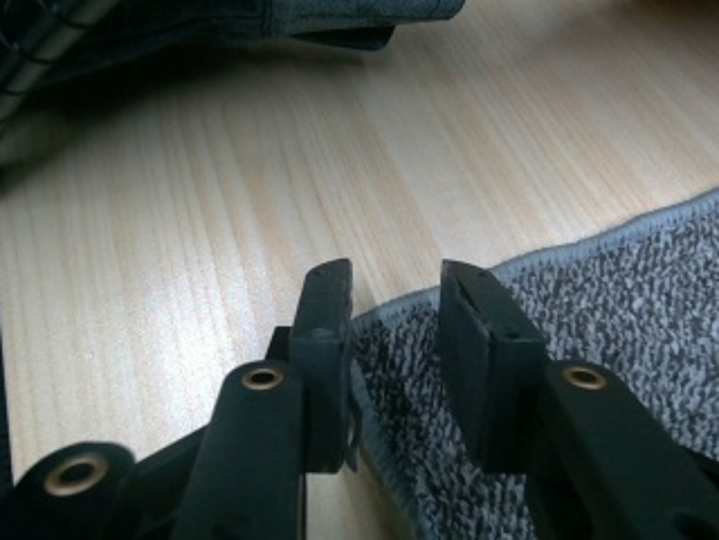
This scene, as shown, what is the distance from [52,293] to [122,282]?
18 mm

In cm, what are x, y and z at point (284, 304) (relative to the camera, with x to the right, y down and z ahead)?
(-1.8, 0.8, 11.9)

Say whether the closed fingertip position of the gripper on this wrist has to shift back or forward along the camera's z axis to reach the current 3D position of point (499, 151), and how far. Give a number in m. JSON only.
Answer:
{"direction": "forward", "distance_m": 0.024}

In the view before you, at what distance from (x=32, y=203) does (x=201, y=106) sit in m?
0.05

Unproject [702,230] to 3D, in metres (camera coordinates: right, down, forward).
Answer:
(0.087, -0.010, 0.124)

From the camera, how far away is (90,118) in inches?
5.63

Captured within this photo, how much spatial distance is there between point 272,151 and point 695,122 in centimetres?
12.0

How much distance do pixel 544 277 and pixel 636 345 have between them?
0.03m

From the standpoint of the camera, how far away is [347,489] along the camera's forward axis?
0.10 metres

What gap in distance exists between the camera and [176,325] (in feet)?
0.38

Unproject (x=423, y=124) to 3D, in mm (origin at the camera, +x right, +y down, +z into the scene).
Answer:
(18, -42, 140)

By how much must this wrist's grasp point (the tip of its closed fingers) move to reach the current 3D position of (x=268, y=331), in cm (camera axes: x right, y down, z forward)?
(-2.9, 0.6, 0.4)

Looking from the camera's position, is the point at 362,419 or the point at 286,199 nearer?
the point at 362,419

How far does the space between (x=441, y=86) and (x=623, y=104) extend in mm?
53

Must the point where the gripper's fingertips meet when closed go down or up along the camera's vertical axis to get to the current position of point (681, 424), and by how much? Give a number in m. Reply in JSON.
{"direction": "down", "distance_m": 0.023}

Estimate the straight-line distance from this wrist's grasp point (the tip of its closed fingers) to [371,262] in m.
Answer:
0.01

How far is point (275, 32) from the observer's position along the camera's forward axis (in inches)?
5.14

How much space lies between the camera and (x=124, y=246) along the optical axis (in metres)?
0.13

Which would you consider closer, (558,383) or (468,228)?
(558,383)

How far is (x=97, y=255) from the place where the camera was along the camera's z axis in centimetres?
12.5

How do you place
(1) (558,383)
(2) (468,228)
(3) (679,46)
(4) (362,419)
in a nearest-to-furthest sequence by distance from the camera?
(1) (558,383), (4) (362,419), (2) (468,228), (3) (679,46)

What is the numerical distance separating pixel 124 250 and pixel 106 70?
0.07 metres

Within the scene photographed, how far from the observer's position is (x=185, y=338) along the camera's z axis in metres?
0.12

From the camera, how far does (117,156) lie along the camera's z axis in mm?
137

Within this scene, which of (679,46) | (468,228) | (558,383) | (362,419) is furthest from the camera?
(679,46)

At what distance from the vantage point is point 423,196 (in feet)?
0.43

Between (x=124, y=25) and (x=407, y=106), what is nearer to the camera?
(x=124, y=25)
